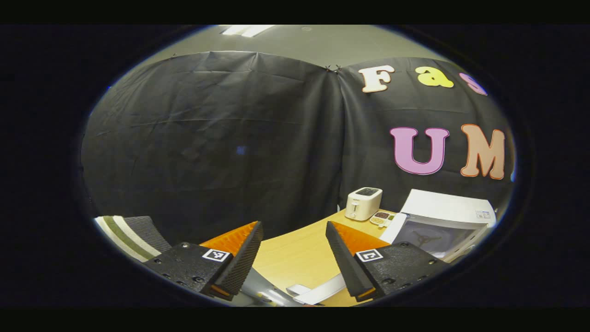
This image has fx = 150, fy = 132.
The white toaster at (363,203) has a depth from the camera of 60 centimetres.
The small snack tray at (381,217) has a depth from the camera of 62 centimetres.
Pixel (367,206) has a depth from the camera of 60 centimetres.
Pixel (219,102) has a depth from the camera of 55 centimetres.
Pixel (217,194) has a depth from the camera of 60 centimetres.
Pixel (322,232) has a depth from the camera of 56 centimetres.
